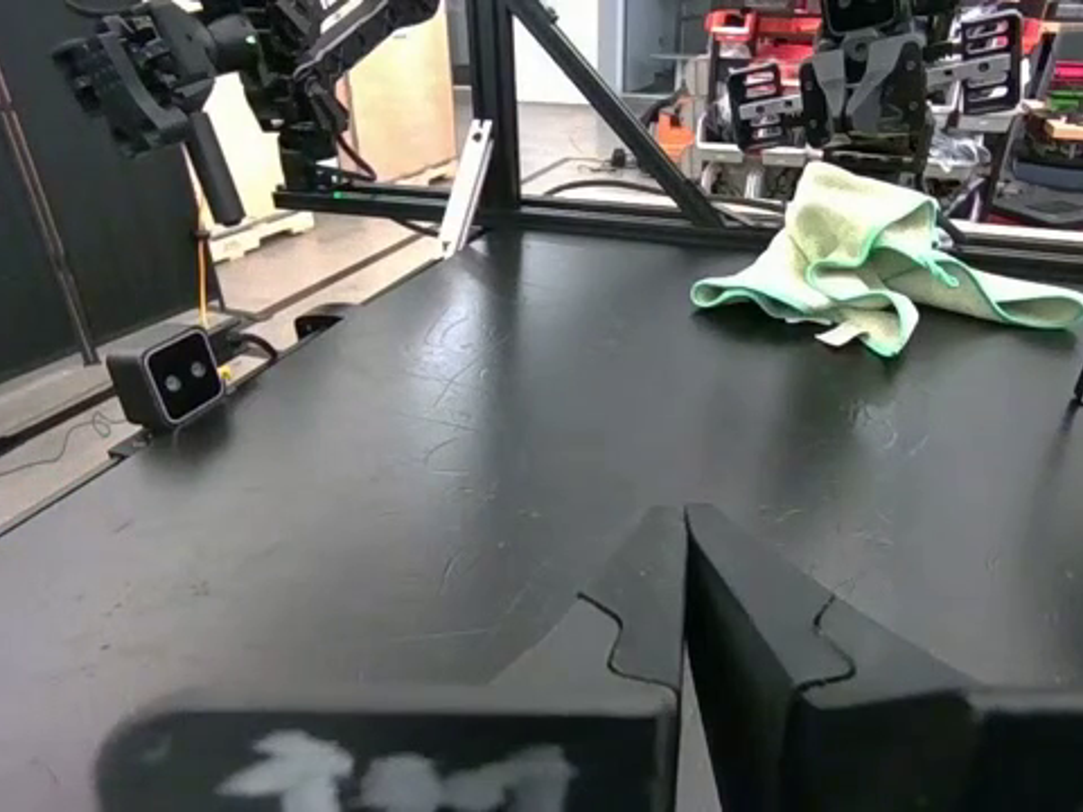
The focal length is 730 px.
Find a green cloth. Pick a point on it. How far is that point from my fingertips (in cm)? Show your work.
Where the fingertips would meet: pixel (677, 533), depth ≈ 10.9 cm
Green cloth: pixel (853, 267), depth ≈ 53.7 cm
Forward = object depth - fingertip depth = 53.7 - 10.9 = 42.8 cm
Right of the fingertips ≈ 17.2 cm
Down from the fingertips ≈ -12.3 cm
Total distance = sqrt(forward^2 + right^2 + down^2) = sqrt(42.8^2 + 17.2^2 + (-12.3)^2) = 47.7 cm
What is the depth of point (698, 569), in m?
0.084
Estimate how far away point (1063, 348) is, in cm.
50.7
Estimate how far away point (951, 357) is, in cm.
49.5
